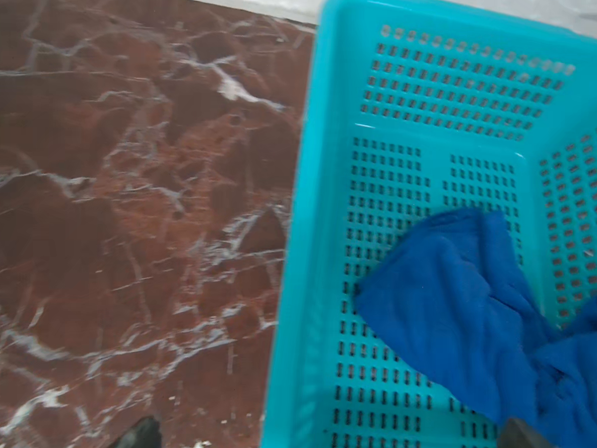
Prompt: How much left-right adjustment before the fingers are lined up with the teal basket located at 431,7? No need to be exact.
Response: 83 millimetres right.

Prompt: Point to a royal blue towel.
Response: 509,311

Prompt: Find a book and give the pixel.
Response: There isn't a book in this view.

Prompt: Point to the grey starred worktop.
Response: I can't tell, because I don't see any grey starred worktop.

